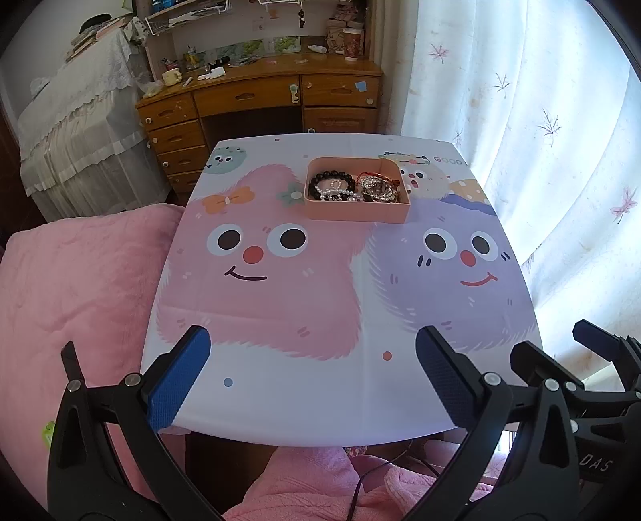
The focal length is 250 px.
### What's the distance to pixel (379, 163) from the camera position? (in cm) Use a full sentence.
Pixel (379, 163) sits 46.3 cm from the camera.

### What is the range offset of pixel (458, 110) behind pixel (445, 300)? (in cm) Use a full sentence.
Relative to pixel (445, 300), pixel (458, 110) is further back by 19.0 cm.

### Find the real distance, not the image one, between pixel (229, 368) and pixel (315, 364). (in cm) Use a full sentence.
The actual distance between pixel (229, 368) and pixel (315, 364) is close to 11.6 cm.

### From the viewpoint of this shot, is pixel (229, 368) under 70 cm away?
yes

